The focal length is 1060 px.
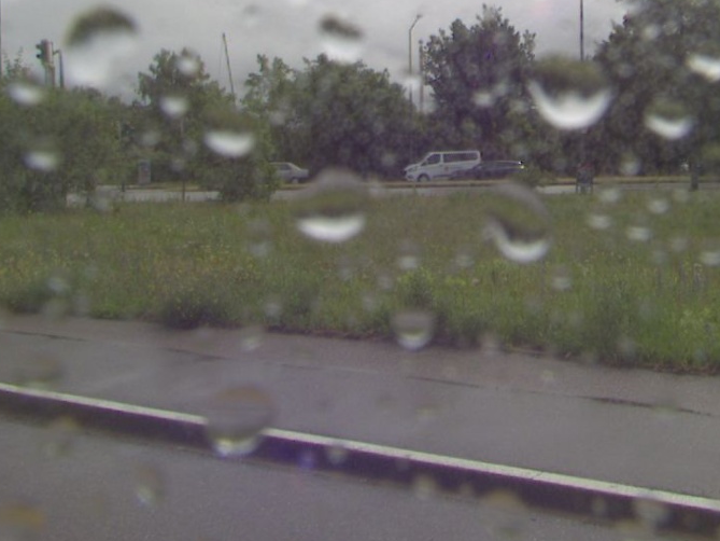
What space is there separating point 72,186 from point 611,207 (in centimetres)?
1417

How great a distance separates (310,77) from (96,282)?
60852mm

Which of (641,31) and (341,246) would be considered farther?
(641,31)

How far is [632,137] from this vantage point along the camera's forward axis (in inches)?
2785

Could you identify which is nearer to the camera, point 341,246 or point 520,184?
point 341,246

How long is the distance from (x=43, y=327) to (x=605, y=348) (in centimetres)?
502

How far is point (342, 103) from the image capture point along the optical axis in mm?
65467

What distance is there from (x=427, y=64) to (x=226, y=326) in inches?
2389

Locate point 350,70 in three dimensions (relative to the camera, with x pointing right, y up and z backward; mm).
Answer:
(-612, 12289, -67070)

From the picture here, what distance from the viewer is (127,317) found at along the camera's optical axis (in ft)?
32.3

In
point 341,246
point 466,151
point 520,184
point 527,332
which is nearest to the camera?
point 527,332

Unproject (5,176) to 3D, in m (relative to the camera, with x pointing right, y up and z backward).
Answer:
(-8.02, 2.10, -24.44)

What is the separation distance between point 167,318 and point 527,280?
3.78 m

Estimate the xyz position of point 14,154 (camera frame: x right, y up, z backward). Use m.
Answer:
(-8.07, 2.64, -25.07)

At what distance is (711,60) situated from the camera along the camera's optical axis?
41098 millimetres

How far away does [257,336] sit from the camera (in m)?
8.71

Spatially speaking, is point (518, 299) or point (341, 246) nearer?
point (518, 299)

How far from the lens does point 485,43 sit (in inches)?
2582

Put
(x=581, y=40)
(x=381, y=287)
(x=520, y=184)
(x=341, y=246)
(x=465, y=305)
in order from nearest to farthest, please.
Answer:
(x=465, y=305) → (x=381, y=287) → (x=341, y=246) → (x=520, y=184) → (x=581, y=40)

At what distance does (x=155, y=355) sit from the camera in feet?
27.1

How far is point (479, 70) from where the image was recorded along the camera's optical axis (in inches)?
2605

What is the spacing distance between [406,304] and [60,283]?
13.1 feet

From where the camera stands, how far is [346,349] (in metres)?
8.06
